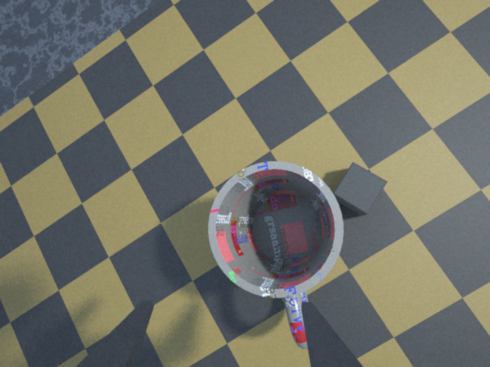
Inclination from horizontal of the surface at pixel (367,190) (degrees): 0
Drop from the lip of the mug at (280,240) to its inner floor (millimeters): 91
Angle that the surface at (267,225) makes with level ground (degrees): 0
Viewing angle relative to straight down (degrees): 13
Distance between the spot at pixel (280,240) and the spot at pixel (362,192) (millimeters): 73
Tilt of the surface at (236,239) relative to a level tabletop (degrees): 87
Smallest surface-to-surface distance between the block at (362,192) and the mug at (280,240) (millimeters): 9
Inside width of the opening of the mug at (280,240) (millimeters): 64
